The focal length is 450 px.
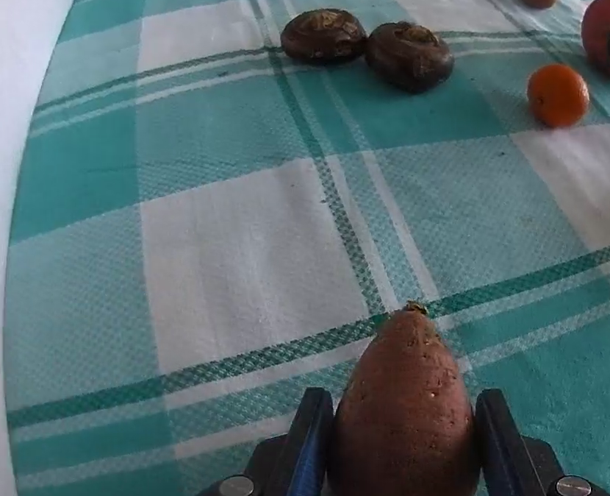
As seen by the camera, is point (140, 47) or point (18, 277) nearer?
point (18, 277)

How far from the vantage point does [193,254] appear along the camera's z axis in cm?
17.0

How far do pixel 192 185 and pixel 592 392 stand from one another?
17.9cm

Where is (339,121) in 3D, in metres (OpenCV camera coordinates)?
(0.015, -0.060, 0.210)

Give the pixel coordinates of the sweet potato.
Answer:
[400, 463]

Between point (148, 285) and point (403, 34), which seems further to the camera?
point (403, 34)

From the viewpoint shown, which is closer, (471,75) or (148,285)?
(148,285)

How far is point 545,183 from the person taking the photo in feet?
0.62

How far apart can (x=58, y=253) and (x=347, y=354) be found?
0.13 m

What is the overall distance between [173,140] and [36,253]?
0.08m

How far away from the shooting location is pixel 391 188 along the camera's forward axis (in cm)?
18.7

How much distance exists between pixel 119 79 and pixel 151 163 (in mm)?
81

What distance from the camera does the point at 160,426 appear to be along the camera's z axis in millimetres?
135

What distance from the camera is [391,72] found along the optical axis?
0.22 m

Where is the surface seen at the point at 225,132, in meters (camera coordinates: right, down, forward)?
(-0.039, -0.054, 0.207)

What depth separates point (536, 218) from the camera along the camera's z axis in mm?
179

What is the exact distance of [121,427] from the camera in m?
0.14

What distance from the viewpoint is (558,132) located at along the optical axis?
0.692 ft
